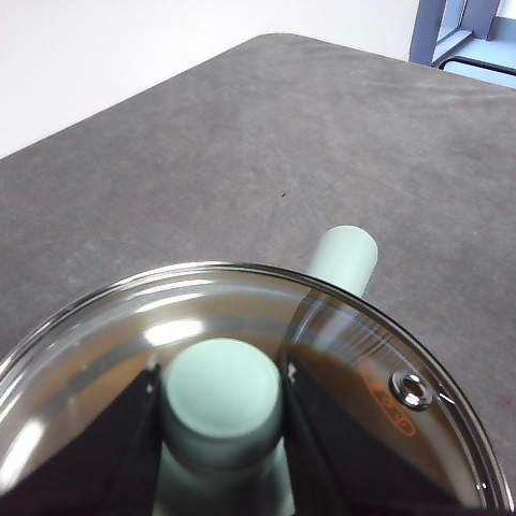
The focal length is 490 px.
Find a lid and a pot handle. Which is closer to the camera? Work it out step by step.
Lid: pixel (74, 364), depth ≈ 16.3 cm
Pot handle: pixel (344, 262), depth ≈ 23.1 cm
Comparison: 16.3 < 23.1
Closer to the camera: lid
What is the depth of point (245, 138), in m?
0.558
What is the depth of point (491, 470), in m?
0.139
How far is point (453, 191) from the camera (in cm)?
47.2
